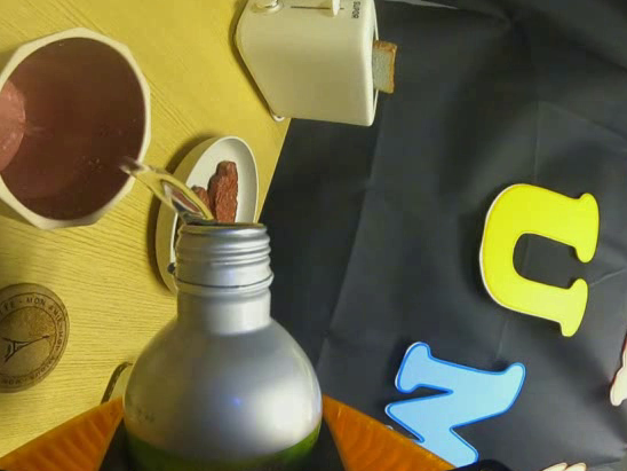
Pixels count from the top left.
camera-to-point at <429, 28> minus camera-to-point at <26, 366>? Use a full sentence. The distance from the camera to the point at <429, 28> exceeds that to the point at <26, 366> by 52.3 centimeters.
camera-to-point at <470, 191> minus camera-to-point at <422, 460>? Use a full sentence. The distance from the camera to the point at <470, 191> exceeds that to the point at <422, 460> by 56.8 centimeters.
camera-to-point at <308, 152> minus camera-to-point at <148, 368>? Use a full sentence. The distance from the camera to the point at <308, 152> exceeds that to the point at <148, 368> by 58.2 centimeters.
